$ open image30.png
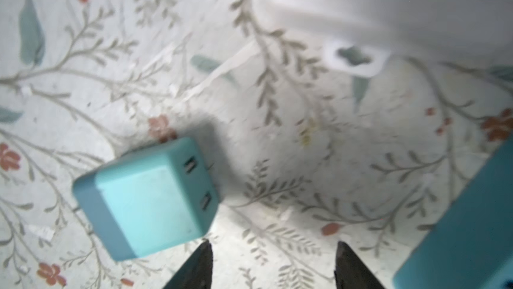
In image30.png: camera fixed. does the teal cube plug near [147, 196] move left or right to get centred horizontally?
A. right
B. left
A
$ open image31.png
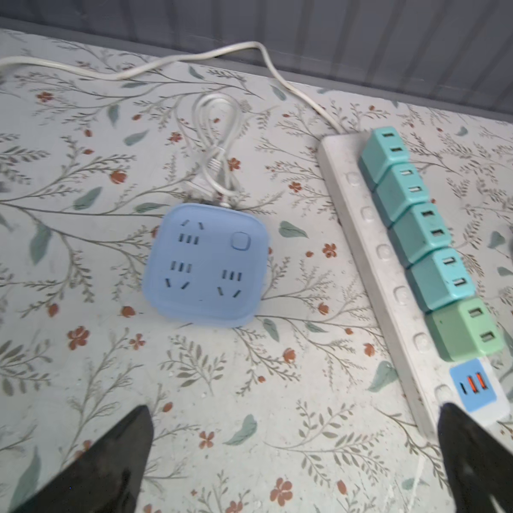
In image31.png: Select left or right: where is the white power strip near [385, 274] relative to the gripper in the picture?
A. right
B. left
A
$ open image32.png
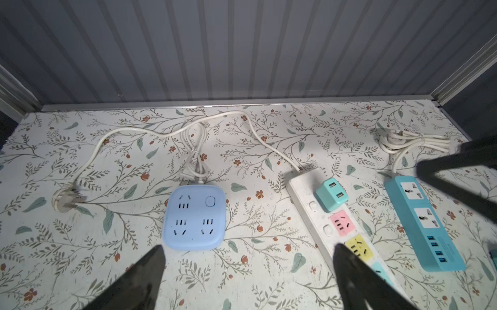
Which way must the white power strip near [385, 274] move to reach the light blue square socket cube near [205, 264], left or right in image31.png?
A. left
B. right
A
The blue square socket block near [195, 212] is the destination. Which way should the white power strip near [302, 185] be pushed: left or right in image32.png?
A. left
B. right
A
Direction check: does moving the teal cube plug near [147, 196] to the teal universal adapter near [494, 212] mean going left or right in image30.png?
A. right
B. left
A
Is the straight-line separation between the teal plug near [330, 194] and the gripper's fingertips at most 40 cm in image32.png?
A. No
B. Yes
B
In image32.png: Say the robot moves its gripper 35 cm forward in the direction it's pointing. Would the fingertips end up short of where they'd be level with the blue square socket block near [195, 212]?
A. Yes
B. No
B
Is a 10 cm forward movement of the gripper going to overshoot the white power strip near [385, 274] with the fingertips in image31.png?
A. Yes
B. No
B
